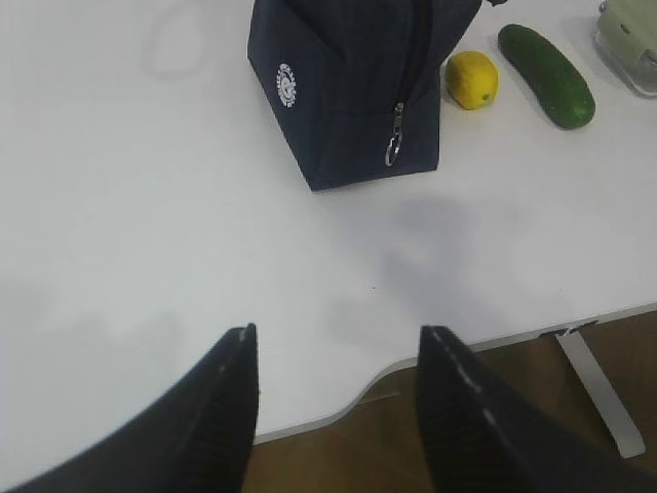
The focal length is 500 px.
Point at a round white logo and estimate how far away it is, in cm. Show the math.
Location: (285, 84)
Edges: (286, 64), (286, 106)
Span in the image = 106 - 64 = 42 px
Real span ≈ 3.3 cm
Depth = focal length × real span / span in the image = 500 × 3.3 / 42 = 39.3 cm
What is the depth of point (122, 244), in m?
0.363
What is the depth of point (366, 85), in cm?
33.1
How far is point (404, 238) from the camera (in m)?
0.388
